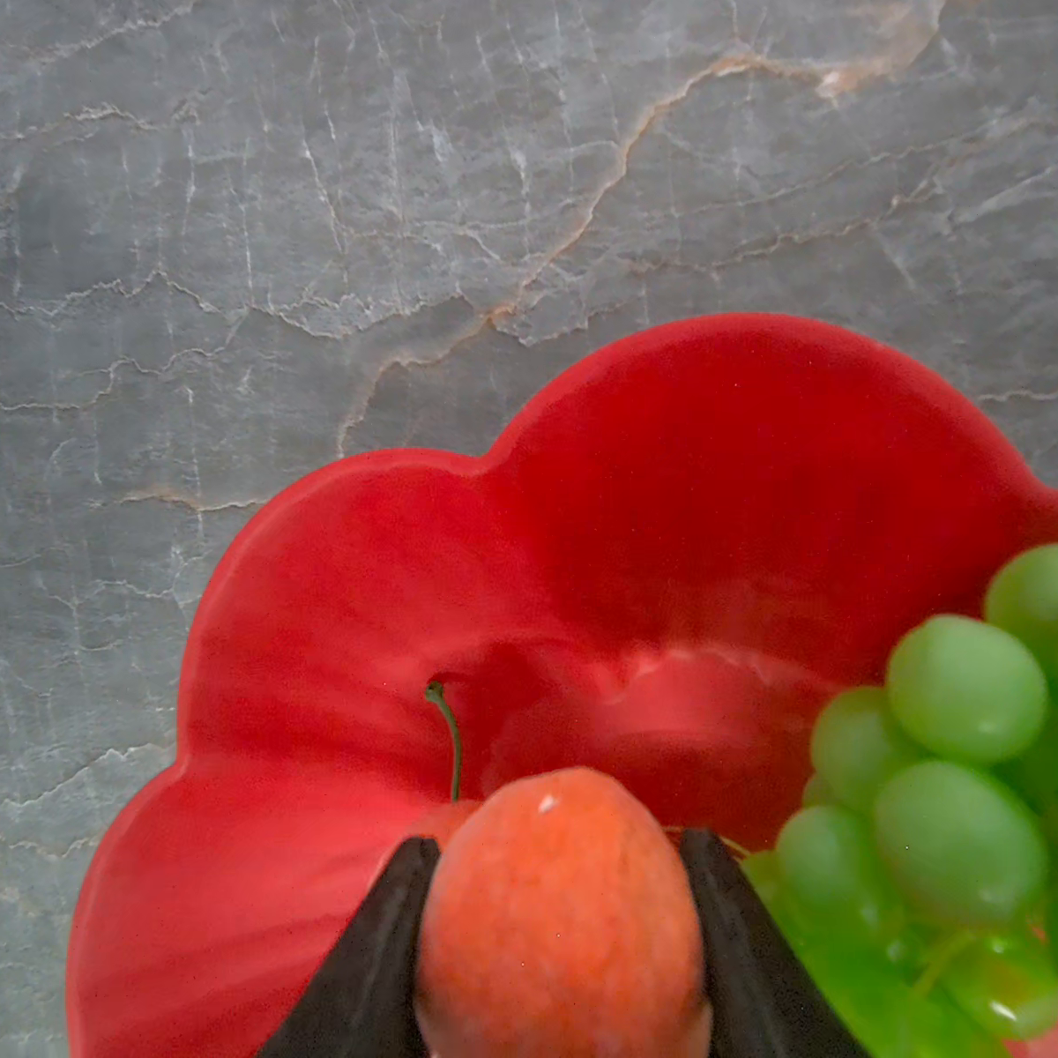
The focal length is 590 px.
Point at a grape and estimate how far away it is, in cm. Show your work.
Pixel: (965, 696)
Edges: (948, 756), (986, 623)
Size in the image = sqrt((986 - 948)^2 + (756 - 623)^2) = 138 px
Real size: about 1.7 cm
Distance from the camera = focal length * real size / size in the image = 590 * 1.7 / 138 = 7.3 cm
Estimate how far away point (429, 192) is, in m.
0.17
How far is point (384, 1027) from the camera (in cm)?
6.6
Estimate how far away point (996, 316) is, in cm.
13.3
